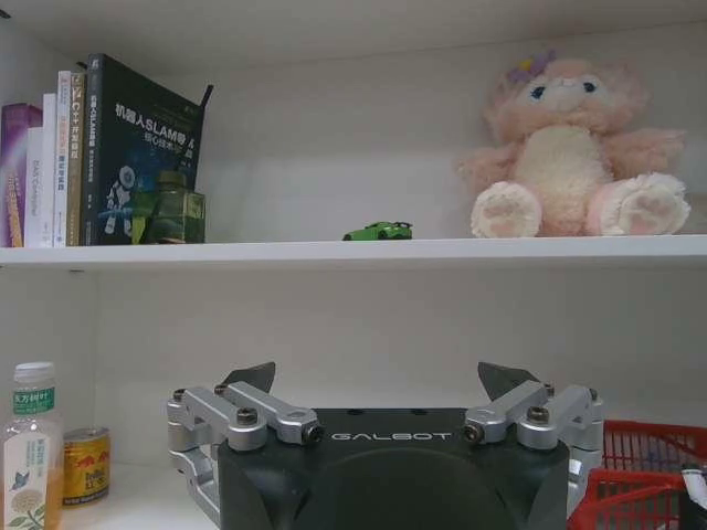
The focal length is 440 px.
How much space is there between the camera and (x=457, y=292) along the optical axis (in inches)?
25.26

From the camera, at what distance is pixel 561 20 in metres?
0.590

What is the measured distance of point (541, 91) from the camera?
0.530m

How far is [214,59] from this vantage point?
2.278 ft

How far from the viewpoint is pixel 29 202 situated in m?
0.575

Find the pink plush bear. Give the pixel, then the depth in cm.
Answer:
(576,155), 49.5 cm

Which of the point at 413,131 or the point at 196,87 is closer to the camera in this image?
the point at 413,131

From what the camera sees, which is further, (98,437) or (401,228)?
(98,437)

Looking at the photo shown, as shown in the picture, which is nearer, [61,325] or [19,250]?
[19,250]

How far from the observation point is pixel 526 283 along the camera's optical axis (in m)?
0.625

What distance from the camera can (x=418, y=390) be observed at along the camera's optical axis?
2.123 feet

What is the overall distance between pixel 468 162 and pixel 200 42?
43.9 cm

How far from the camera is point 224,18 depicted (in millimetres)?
589

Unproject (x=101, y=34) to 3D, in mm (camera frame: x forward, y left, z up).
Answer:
(632, 371, 346)

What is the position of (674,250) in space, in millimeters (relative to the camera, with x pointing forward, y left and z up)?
(377, -280, 18)

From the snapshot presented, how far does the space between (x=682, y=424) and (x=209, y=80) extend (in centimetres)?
88.0

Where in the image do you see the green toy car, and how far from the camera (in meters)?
[379,230], 0.457 meters

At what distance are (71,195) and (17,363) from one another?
260 millimetres

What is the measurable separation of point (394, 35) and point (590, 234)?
1.295 feet
